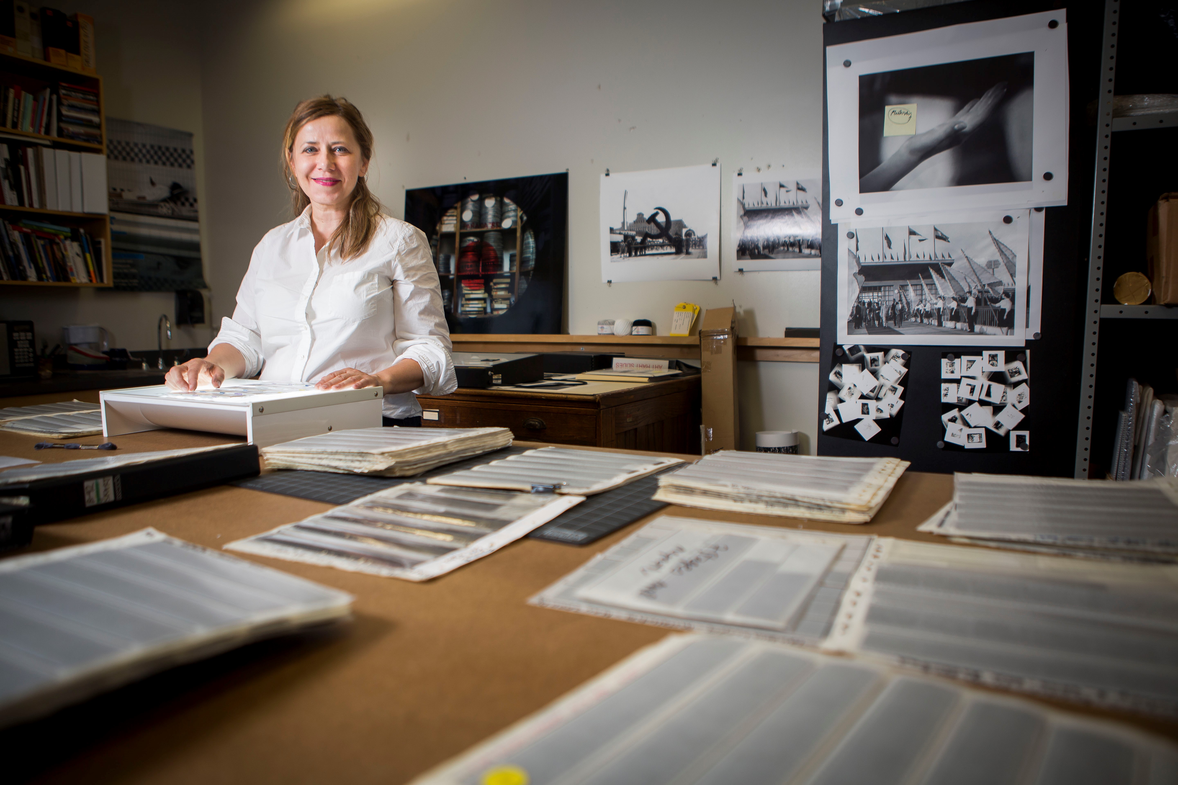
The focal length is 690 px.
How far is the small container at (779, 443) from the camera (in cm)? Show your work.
Edge pixels: (755, 442), (798, 442)
Actual size: about 16.5 cm
Apparent size = 798 - 755 = 43 px
Depth = focal length * actual size / apparent size = 690 * 16.5 / 43 = 264.8 cm
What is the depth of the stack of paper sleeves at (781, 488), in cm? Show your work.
Edge pixels: (659, 481), (892, 491)
Actual size: about 27.7 cm
Apparent size = sqrt((892 - 659)^2 + (491 - 481)^2) = 233 px
Depth = focal length * actual size / apparent size = 690 * 27.7 / 233 = 82.0 cm
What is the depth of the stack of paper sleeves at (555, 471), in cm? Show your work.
Edge pixels: (428, 483), (682, 460)
Actual size: about 35.3 cm
Apparent size = sqrt((682 - 428)^2 + (483 - 460)^2) = 255 px
Depth = focal length * actual size / apparent size = 690 * 35.3 / 255 = 95.5 cm
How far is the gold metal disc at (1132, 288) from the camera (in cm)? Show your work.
Edge pixels: (1112, 288), (1151, 288)
Actual size: about 8.8 cm
Apparent size = 1151 - 1112 = 39 px
Depth = focal length * actual size / apparent size = 690 * 8.8 / 39 = 155.7 cm
